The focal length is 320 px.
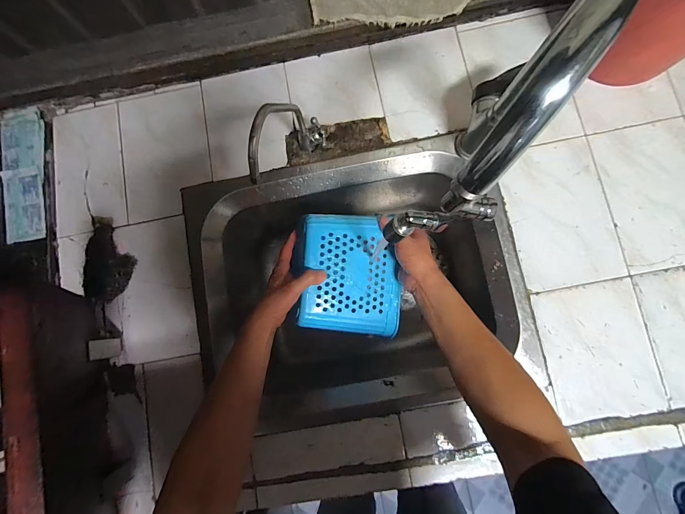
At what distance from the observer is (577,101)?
0.507m

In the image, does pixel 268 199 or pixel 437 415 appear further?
pixel 268 199

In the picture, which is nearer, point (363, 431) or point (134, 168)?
point (363, 431)

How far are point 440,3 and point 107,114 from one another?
56.6 cm

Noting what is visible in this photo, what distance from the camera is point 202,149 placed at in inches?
21.46

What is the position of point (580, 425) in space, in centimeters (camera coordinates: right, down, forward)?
(33.4, 23.6, 45.4)

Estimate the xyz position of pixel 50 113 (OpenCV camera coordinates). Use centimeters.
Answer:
(-49.9, -24.6, 55.2)

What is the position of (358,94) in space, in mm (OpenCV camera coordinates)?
(26, -274, 546)

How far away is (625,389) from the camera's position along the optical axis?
0.455 m

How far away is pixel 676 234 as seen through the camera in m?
0.473

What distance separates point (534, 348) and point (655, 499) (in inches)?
44.48

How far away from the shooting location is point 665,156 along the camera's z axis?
0.485 metres

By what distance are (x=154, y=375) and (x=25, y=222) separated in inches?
12.65

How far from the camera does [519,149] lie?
0.197 meters

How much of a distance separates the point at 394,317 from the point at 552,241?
0.864 ft

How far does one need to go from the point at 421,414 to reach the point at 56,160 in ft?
2.363

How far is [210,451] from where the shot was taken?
13.30 inches

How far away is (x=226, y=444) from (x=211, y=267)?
269 millimetres

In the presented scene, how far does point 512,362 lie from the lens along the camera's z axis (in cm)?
35.5

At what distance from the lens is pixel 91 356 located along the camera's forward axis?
0.429 meters

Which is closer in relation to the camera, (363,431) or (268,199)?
(363,431)
